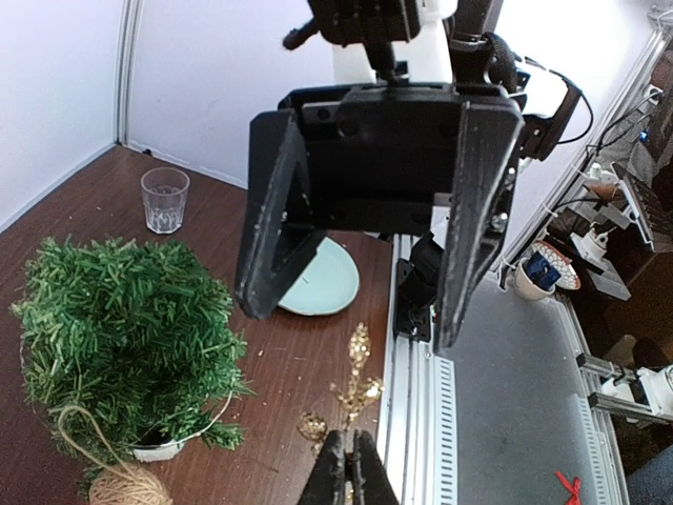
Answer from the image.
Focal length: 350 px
[INFO] point (573, 415) z distance from camera: 0.573 m
[INFO] closer to viewer point (337, 112) vs point (561, 463): Point (337, 112)
[INFO] distance from camera to point (503, 483): 0.428 m
[INFO] line length point (396, 159) to point (321, 317): 0.437 m
[INFO] estimated depth of point (280, 338): 0.504 m
[INFO] nearest to cam (point (321, 317)|point (396, 159)): Point (396, 159)
[INFO] point (503, 483)–point (337, 112) distance: 0.547 m
